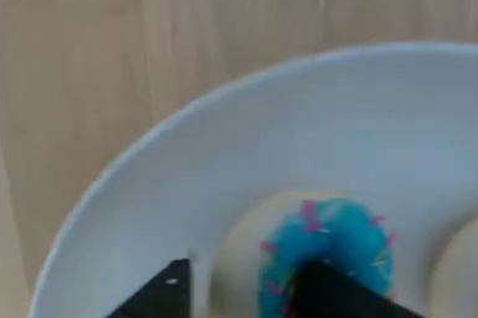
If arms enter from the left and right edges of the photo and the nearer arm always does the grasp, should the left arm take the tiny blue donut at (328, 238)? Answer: no
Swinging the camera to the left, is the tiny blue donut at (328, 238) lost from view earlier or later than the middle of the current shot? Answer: earlier
